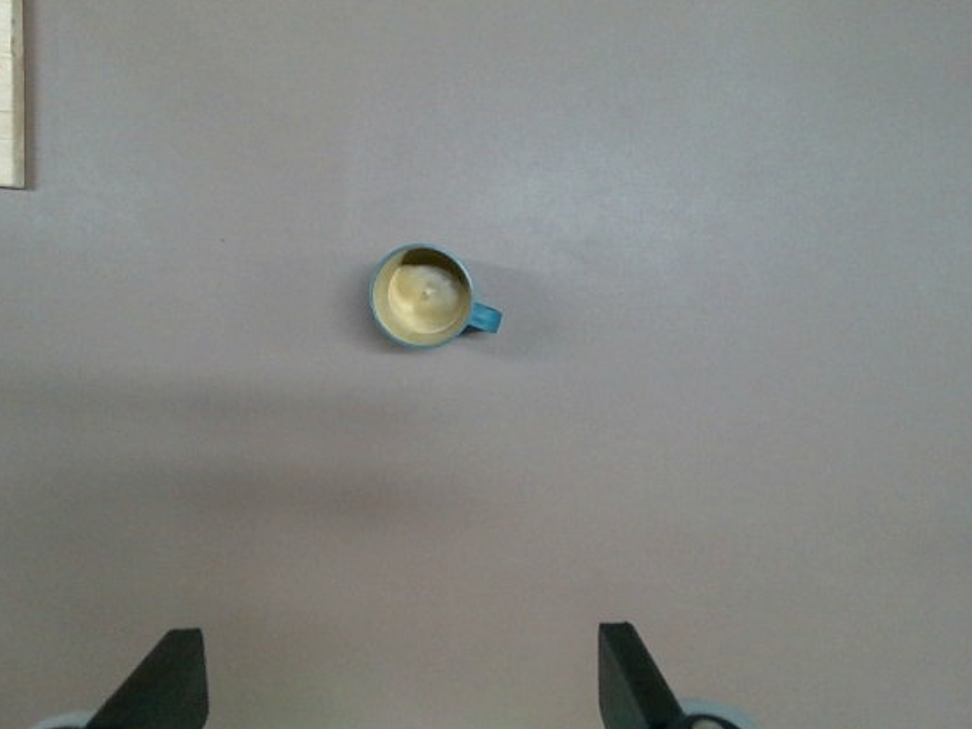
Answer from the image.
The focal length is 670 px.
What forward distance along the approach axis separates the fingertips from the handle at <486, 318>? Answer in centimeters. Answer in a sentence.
In the pointing direction, the distance still to close between the jaws and the handle at <486, 318> is 43.1 centimeters.
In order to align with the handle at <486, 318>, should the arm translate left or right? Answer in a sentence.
Relative to the gripper, the handle at <486, 318> is on the right.
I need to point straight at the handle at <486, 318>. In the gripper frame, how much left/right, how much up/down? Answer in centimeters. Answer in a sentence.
The sideways and vertical offset from the gripper's axis to the handle at <486, 318> is 4.6 centimeters to the right and 7.4 centimeters up.
